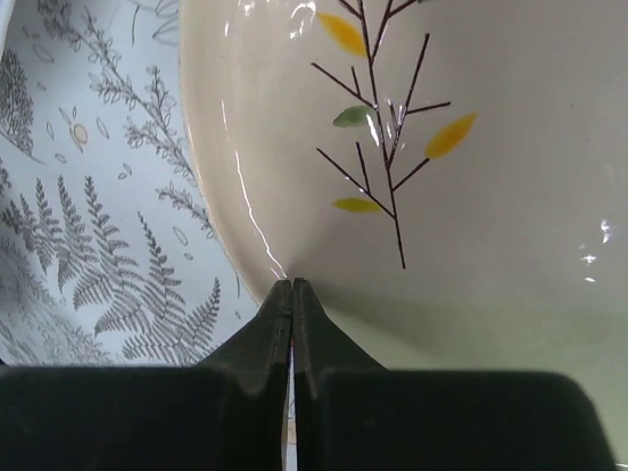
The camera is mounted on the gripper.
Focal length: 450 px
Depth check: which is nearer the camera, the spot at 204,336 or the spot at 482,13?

spot at 482,13

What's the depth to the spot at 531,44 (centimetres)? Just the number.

10.1

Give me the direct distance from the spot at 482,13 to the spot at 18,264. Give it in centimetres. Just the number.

26.2

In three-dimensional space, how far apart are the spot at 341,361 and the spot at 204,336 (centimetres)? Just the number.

13.1

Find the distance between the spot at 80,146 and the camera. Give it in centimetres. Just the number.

18.0

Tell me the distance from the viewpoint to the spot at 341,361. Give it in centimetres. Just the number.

8.2

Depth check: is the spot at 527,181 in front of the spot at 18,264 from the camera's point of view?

yes

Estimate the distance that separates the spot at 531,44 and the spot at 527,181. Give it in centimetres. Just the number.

3.2

